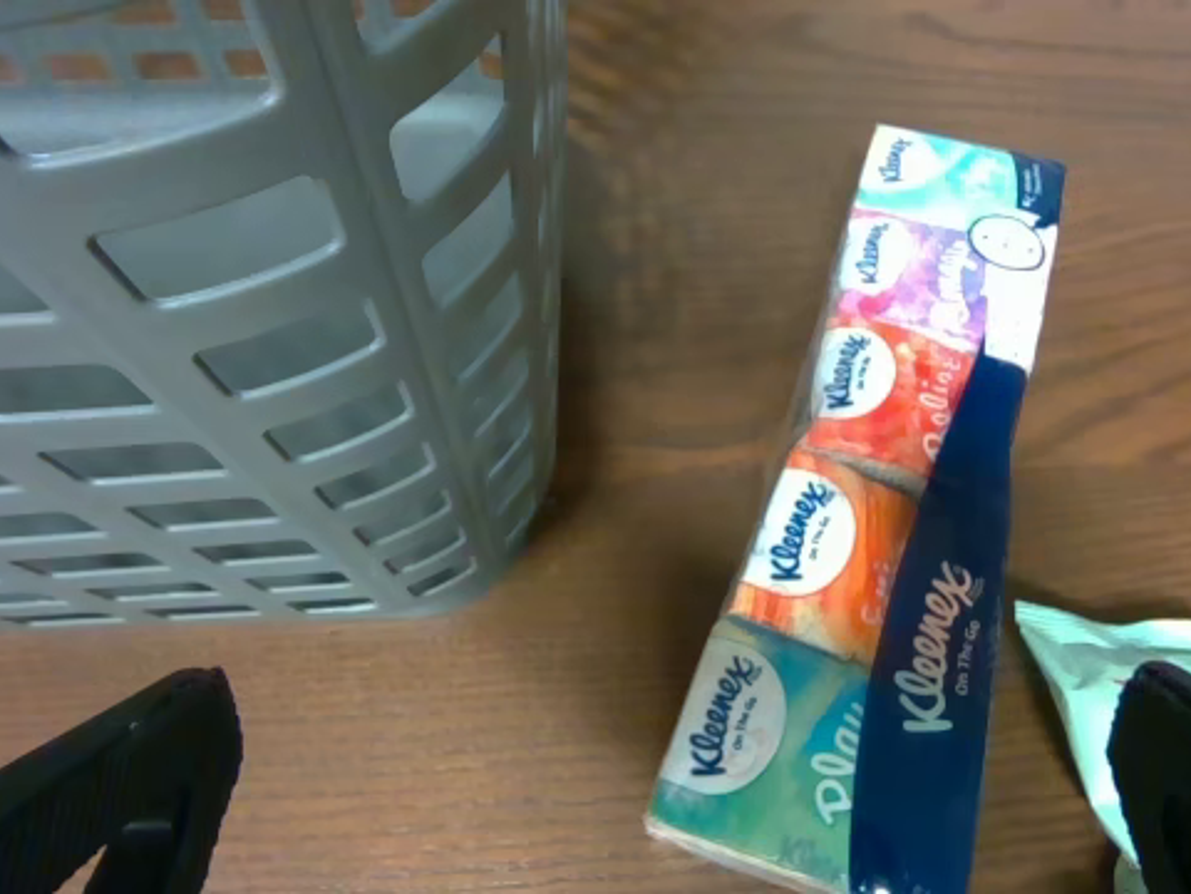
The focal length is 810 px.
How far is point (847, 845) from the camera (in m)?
0.179
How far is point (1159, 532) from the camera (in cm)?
28.2
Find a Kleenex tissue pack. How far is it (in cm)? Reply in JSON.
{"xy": [817, 790], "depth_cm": 18.3}
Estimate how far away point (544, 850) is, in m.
0.229
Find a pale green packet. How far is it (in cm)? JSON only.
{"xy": [750, 805], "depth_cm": 18.3}
